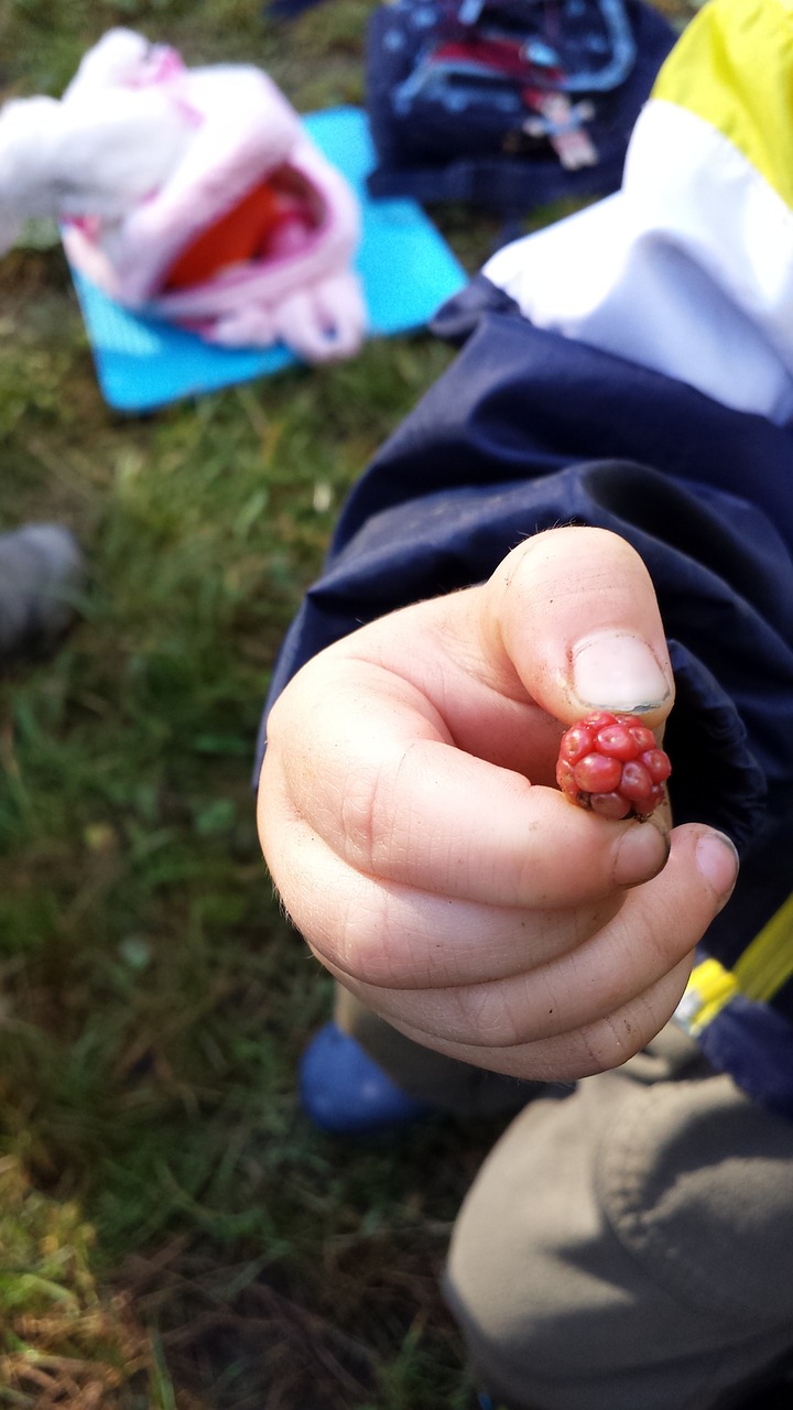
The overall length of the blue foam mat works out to 1.1 ft.
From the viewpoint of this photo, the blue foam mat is 5.3 ft away.
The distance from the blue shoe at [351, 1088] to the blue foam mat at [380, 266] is 2.9 ft.
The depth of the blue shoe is 3.4 ft.
